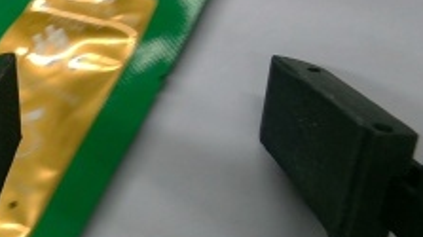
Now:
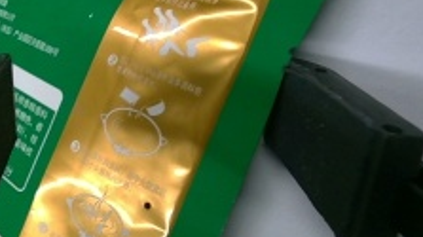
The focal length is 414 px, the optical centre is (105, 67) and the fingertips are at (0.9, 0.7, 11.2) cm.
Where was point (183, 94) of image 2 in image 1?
[60, 103]
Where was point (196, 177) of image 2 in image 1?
[64, 177]
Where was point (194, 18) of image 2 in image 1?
[81, 39]
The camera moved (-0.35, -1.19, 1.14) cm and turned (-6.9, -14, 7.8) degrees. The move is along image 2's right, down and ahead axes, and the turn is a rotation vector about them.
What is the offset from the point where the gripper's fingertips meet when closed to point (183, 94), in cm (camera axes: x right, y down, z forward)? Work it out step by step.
Same point in image 1: (60, 103)
Lens distortion: small
Without the rotation = (60, 103) rotated by (6.9, 14, -7.8) degrees = (163, 52)
Disparity in y = 52 - 94 = -42 px
Pixels from centre = 52 - 67 = -15 px
Depth = (focal length * move down - pixels from centre * move ahead) / disparity = (414 * (-1.19) - (-15) * 1.14) / (-42) = (-492.66 - (-17.1)) / (-42) = -475.56 / (-42) = 11.3 cm
Right of the camera = (x - centre x) * depth / focal length = (183 - 105) * 11.3 / 414 = 2.1 cm
Down from the camera = (y - centre y) * depth / focal length = (94 - 67) * 11.3 / 414 = 0.7 cm
Offset = (right, down, depth) - fingertips = (2.1, 0.7, 11.3) - (0.9, 0.7, 11.2) = (1.2, 0.0, 0.1) cm
If I closed now, would that point be between the fingertips? yes
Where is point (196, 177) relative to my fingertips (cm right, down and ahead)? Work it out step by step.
Same point in image 1: (64, 177)
Lens distortion: small
Without the rotation = (64, 177) rotated by (6.9, 14, -7.8) degrees = (177, 123)
Disparity in y = 123 - 177 = -54 px
Pixels from centre = 123 - 67 = 56 px
Depth = (focal length * move down - pixels from centre * move ahead) / disparity = (414 * (-1.19) - 56 * 1.14) / (-54) = (-492.66 - 63.84) / (-54) = -556.5 / (-54) = 10.3 cm
Right of the camera = (x - centre x) * depth / focal length = (196 - 105) * 10.3 / 414 = 2.3 cm
Down from the camera = (y - centre y) * depth / focal length = (177 - 67) * 10.3 / 414 = 2.7 cm
Offset = (right, down, depth) - fingertips = (2.3, 2.7, 10.3) - (0.9, 0.7, 11.2) = (1.4, 2.0, -0.9) cm
If I closed now, would that point be between the fingertips? maybe
